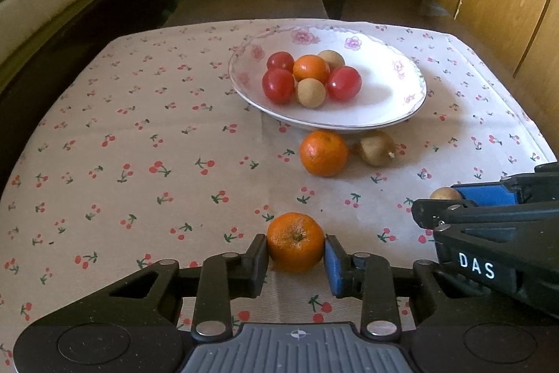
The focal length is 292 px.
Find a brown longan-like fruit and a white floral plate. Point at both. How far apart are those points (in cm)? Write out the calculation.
Brown longan-like fruit: at (377, 147), depth ≈ 20.9 cm
White floral plate: at (377, 108), depth ≈ 26.1 cm
Difference across the image ≈ 4.5 cm
Depth difference = 26.1 - 20.9 = 5.2 cm
Distance = √(difference across the image² + depth difference²) = √(4.5² + 5.2²) = 6.9 cm
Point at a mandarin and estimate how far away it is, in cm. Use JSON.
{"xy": [324, 152], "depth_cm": 19.8}
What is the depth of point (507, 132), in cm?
26.7
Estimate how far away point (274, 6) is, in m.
0.448
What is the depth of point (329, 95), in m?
0.257
